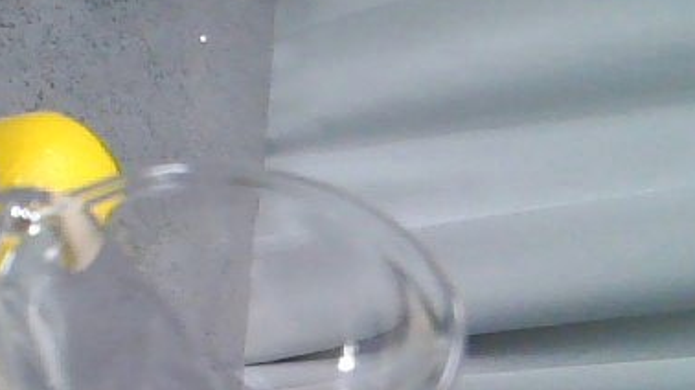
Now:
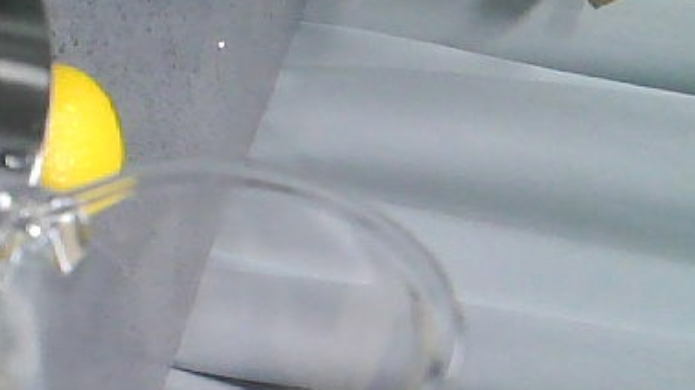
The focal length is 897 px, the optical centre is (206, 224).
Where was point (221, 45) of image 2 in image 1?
[203, 39]
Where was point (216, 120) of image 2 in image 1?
[221, 113]
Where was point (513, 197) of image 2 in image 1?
[542, 92]
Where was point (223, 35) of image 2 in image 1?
[202, 29]
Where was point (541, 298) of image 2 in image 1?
[602, 183]
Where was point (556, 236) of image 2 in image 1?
[597, 116]
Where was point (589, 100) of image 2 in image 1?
out of view
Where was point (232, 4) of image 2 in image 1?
out of view
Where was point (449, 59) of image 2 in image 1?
out of view
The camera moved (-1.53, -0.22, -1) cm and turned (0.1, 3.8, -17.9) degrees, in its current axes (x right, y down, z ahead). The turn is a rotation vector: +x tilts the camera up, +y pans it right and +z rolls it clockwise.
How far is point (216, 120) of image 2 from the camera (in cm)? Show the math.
In image 1: (221, 113)
Lens distortion: small
With the camera's turn undone = (221, 113) rotated by (-0.1, -3.8, 17.9) degrees = (196, 115)
Parallax in x = 196 - 216 = -20 px
Pixels from centre = 196 - 206 = -10 px
Depth = (focal length * move right - pixels from centre * move ahead) / parallax = (897 * (-1.53) - (-10) * (-1)) / (-20) = (-1372.41 - 10) / (-20) = -1382.41 / (-20) = 69.1 cm
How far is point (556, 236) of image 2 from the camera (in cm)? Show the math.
In image 1: (597, 116)
Lens distortion: small
With the camera's turn undone = (597, 116) rotated by (-0.1, -3.8, 17.9) degrees = (542, 233)
Parallax in x = 542 - 556 = -14 px
Pixels from centre = 542 - 206 = 336 px
Depth = (focal length * move right - pixels from centre * move ahead) / parallax = (897 * (-1.53) - 336 * (-1)) / (-14) = (-1372.41 - (-336)) / (-14) = -1036.41 / (-14) = 74.0 cm
